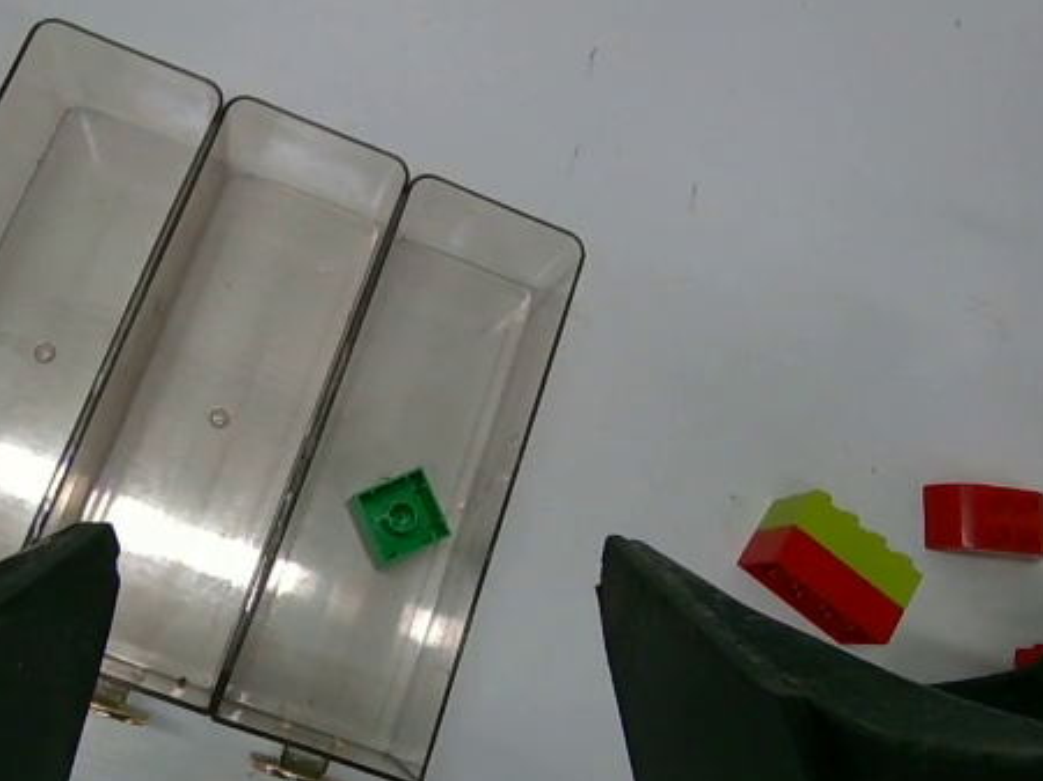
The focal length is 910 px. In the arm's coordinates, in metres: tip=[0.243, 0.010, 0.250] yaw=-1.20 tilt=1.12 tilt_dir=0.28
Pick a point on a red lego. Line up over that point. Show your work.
Red lego: at (969, 515)
Where the gripper would land: (263, 614)
Error right in the image ≈ 0.331 m
Error up in the image ≈ 0.051 m
Image right, in the arm's axes = (cos(yaw), sin(yaw)) = (cos(-1.20), sin(-1.20)) = (0.362, -0.932)
Image up, in the arm's axes = (-sin(yaw), cos(yaw)) = (0.932, 0.362)
Move = error right × image right + error up × image up = 0.331 × (0.362, -0.932) + 0.051 × (0.932, 0.362) = (0.167, -0.290) m
Goal = tip + move = (0.243, 0.010) + (0.167, -0.290) = (0.410, -0.280) m
Length of the move = √(0.167² + (-0.290)²) = 0.335 m
Already lined up (within 0.02 m)? 0.335 ≥ 0.02, so no
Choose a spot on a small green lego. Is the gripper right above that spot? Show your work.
Small green lego: at (402, 520)
Where the gripper would land: (263, 614)
Error right in the image ≈ 0.056 m
Error up in the image ≈ 0.040 m
Image right, in the arm's axes = (cos(yaw), sin(yaw)) = (cos(-1.20), sin(-1.20)) = (0.362, -0.932)
Image up, in the arm's axes = (-sin(yaw), cos(yaw)) = (0.932, 0.362)
Move = error right × image right + error up × image up = 0.056 × (0.362, -0.932) + 0.040 × (0.932, 0.362) = (0.058, -0.038) m
Goal = tip + move = (0.243, 0.010) + (0.058, -0.038) = (0.301, -0.028) m
Length of the move = √(0.058² + (-0.038)²) = 0.069 m
Lined up (within 0.02 m)? 0.069 ≥ 0.02, so no
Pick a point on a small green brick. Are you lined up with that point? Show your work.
Small green brick: at (810, 511)
Where the gripper would land: (263, 614)
Error right in the image ≈ 0.235 m
Error up in the image ≈ 0.047 m
Image right, in the arm's axes = (cos(yaw), sin(yaw)) = (cos(-1.20), sin(-1.20)) = (0.362, -0.932)
Image up, in the arm's axes = (-sin(yaw), cos(yaw)) = (0.932, 0.362)
Move = error right × image right + error up × image up = 0.235 × (0.362, -0.932) + 0.047 × (0.932, 0.362) = (0.129, -0.202) m
Goal = tip + move = (0.243, 0.010) + (0.129, -0.202) = (0.372, -0.192) m
Length of the move = √(0.129² + (-0.202)²) = 0.240 m
Lined up (within 0.02 m)? 0.240 ≥ 0.02, so no
